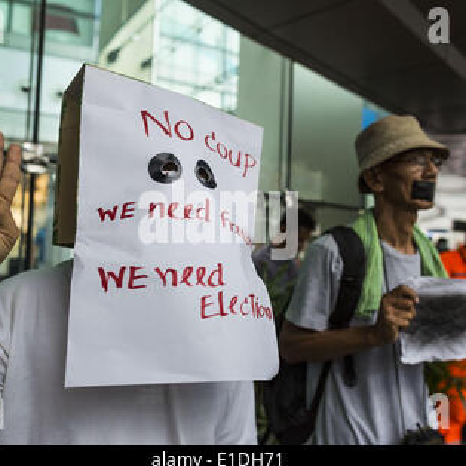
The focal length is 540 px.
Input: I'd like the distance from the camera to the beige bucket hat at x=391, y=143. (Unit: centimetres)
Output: 136.3 centimetres
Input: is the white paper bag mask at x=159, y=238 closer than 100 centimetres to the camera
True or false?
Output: true
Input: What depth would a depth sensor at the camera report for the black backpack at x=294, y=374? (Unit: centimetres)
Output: 138.2 centimetres
